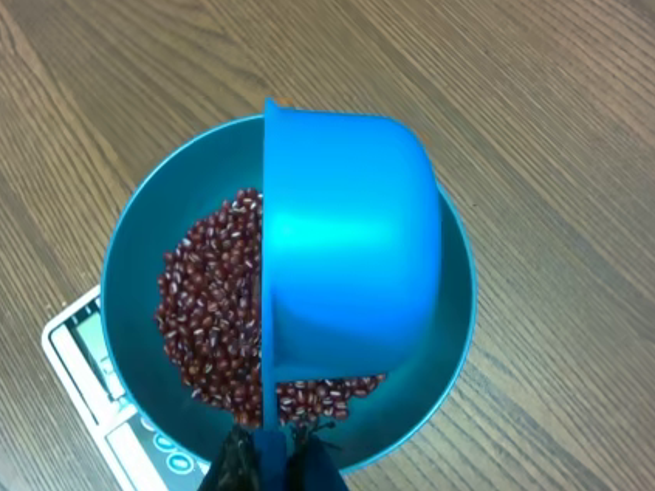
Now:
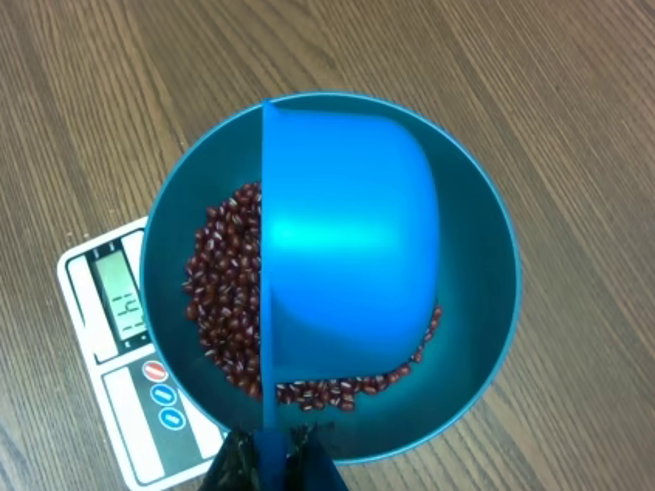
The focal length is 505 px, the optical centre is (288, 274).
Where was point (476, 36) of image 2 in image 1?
[395, 21]
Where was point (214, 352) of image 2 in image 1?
[200, 390]
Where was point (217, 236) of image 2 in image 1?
[178, 278]
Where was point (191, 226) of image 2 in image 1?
[152, 273]
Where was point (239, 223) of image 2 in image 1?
[197, 261]
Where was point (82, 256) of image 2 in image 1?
[63, 325]
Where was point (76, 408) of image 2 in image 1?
[89, 472]
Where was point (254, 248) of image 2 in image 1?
[217, 281]
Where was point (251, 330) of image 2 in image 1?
[232, 362]
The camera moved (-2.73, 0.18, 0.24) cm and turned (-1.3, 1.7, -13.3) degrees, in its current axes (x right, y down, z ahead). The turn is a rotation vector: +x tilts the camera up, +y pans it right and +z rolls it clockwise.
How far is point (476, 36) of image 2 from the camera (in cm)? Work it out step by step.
Same point in image 1: (395, 21)
Lens distortion: small
With the camera's turn undone = (395, 21) rotated by (1.3, -1.7, 13.3) degrees = (437, 39)
Parallax in x = 437 - 476 = -39 px
Pixels from centre = 437 - 288 = 149 px
Depth = (focal length * move right - pixels from centre * move ahead) / parallax = (505 * (-2.73) - 149 * 0.24) / (-39) = (-1378.65 - 35.76) / (-39) = -1414.41 / (-39) = 36.3 cm
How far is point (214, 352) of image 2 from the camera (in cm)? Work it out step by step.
Same point in image 1: (200, 390)
Lens distortion: small
With the camera's turn undone = (200, 390) rotated by (1.3, -1.7, 13.3) degrees = (162, 354)
Parallax in x = 162 - 214 = -52 px
Pixels from centre = 162 - 288 = -126 px
Depth = (focal length * move right - pixels from centre * move ahead) / parallax = (505 * (-2.73) - (-126) * 0.24) / (-52) = (-1378.65 - (-30.24)) / (-52) = -1348.41 / (-52) = 25.9 cm
